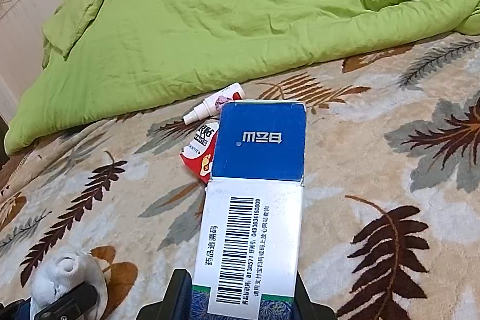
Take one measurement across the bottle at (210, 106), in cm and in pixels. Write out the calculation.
True span ≈ 9.9 cm
Endpoints: (185, 123), (241, 87)
Span in the image = √((241 - 185)² + (123 - 87)²) = 67 px
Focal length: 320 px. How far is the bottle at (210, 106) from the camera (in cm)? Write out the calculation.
Depth = focal length × true span / span in the image = 320 × 9.9 / 67 = 47.3 cm
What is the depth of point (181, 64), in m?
0.526
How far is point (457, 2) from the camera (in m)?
0.358
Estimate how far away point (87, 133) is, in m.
0.603
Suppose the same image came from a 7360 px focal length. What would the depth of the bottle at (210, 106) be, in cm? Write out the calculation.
Depth = focal length × true span / span in the image = 7360 × 9.9 / 67 = 1087.5 cm
